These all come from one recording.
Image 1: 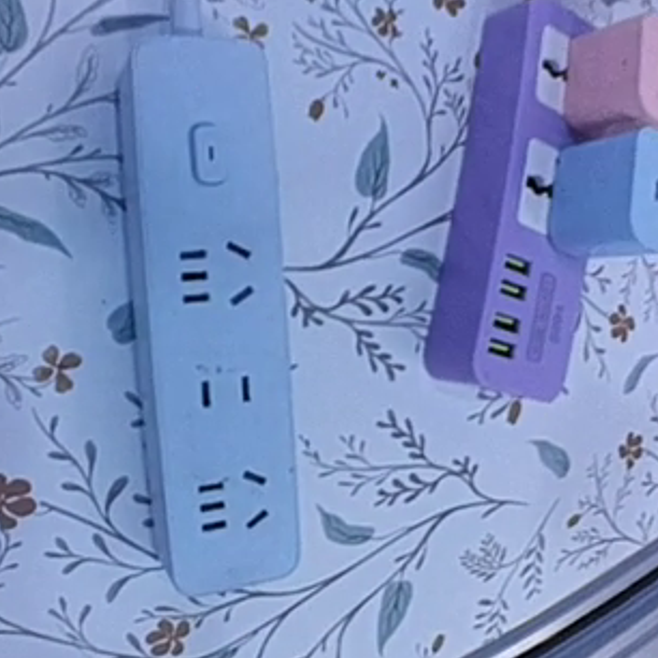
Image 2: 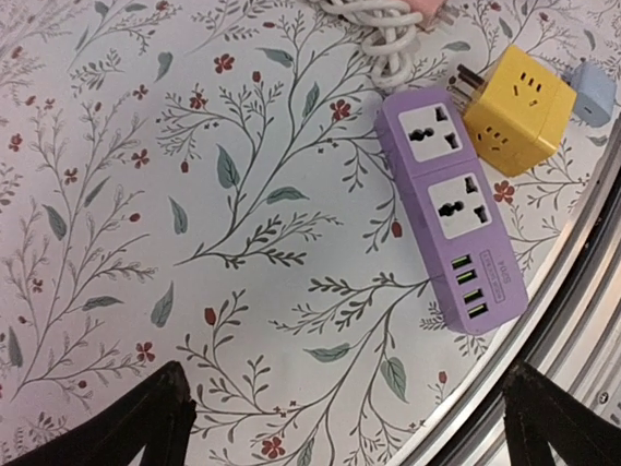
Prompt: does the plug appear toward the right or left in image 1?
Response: left

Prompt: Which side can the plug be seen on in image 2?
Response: right

